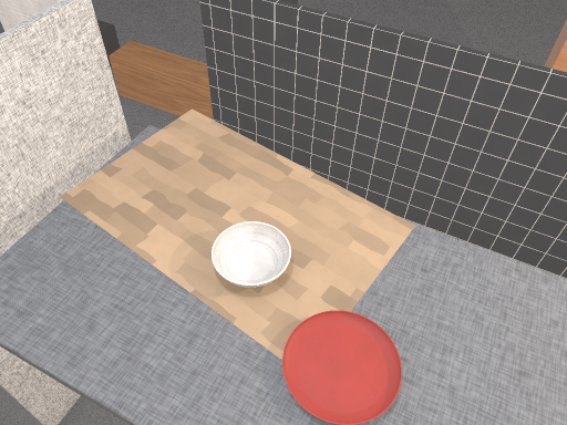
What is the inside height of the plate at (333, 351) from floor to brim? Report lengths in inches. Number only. 0.4
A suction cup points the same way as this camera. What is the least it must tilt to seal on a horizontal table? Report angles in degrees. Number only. 42
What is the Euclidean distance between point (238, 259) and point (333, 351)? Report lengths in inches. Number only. 9.5
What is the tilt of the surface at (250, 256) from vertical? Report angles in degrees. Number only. 90
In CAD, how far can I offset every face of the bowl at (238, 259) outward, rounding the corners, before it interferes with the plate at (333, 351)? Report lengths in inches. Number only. 3.4
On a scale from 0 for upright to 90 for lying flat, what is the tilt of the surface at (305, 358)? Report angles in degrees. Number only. 90
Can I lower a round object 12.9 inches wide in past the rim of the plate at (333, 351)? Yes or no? no
